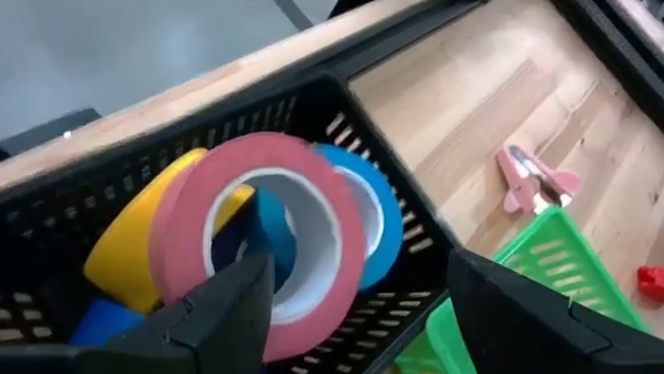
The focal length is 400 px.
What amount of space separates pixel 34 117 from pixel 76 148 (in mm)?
963

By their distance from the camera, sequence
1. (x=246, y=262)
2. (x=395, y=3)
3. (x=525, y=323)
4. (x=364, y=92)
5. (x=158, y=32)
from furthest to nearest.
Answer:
(x=158, y=32) > (x=395, y=3) > (x=364, y=92) > (x=246, y=262) > (x=525, y=323)

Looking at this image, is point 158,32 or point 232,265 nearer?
point 232,265

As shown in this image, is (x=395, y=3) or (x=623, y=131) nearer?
(x=395, y=3)

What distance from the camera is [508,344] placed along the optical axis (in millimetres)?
77

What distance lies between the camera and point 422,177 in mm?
253

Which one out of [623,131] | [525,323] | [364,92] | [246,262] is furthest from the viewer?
[623,131]

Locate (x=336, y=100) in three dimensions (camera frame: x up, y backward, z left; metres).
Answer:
(0.040, -0.187, -0.002)

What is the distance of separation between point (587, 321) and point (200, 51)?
127.9cm

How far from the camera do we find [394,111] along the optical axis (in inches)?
10.48

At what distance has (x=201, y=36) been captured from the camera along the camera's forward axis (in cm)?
121.7

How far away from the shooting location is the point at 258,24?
1.334 metres

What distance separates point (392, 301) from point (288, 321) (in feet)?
0.244

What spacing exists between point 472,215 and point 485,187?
2.8 centimetres

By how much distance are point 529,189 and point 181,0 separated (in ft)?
4.172

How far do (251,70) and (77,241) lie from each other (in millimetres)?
131

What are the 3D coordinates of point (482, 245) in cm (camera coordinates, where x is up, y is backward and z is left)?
(-3.7, -25.2, -9.4)

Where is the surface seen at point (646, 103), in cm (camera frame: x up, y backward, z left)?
(8.4, -40.8, -31.6)

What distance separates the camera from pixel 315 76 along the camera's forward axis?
7.13 inches

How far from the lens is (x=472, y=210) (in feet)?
0.853

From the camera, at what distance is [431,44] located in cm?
30.9

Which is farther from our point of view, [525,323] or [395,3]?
[395,3]

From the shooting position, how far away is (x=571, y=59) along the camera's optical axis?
390 mm
